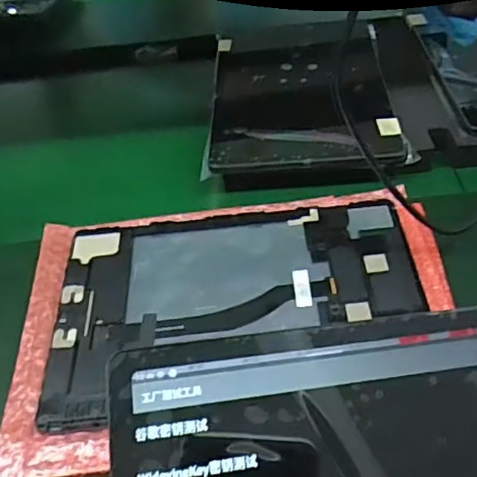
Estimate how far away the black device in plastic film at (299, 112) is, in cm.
55.7
